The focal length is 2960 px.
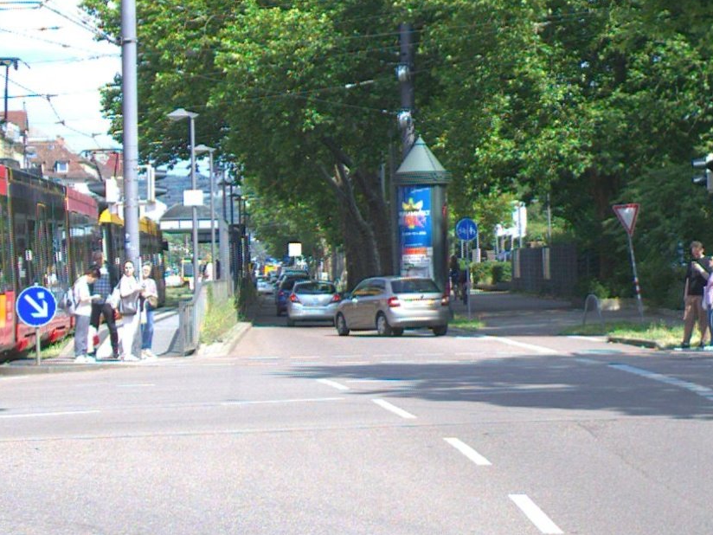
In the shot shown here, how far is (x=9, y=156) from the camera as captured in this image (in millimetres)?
51757

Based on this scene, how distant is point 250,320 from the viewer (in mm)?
58025

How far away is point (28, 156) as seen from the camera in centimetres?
5301

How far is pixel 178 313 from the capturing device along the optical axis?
50.5 metres

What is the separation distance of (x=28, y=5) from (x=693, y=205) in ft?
108

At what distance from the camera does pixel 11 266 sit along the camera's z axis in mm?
45370

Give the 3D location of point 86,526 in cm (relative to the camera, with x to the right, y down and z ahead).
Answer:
(-162, 155, 1775)

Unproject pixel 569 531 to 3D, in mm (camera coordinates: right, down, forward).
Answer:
(1240, 1527, 17292)

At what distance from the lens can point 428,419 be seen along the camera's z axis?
28.8 m

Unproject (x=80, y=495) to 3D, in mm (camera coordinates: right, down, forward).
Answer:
(-1878, 1543, 20134)

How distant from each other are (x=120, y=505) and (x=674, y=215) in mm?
60408

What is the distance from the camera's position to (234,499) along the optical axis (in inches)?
782

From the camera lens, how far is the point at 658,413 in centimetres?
2967

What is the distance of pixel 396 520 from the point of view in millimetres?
18154
